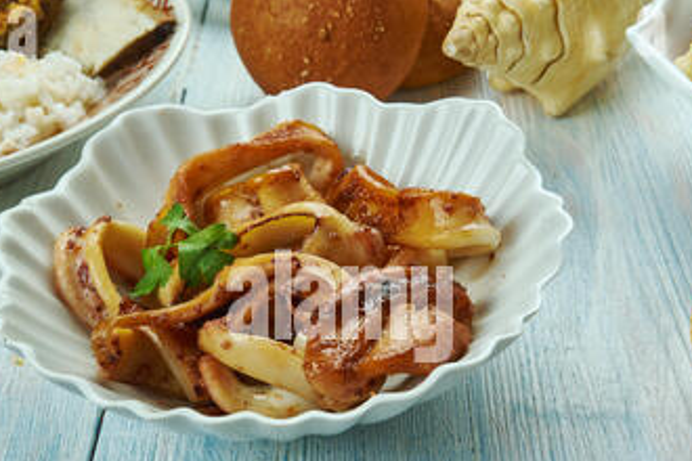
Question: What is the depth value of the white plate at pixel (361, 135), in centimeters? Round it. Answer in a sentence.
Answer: That's 53 cm.

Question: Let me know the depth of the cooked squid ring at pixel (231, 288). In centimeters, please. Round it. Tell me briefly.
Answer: Maybe 44 cm.

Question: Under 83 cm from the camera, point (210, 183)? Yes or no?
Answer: yes

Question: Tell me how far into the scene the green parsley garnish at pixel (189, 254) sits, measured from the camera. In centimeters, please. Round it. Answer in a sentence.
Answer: That's 45 cm.

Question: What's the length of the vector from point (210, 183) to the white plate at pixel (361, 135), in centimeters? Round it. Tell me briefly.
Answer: Close to 7 cm.

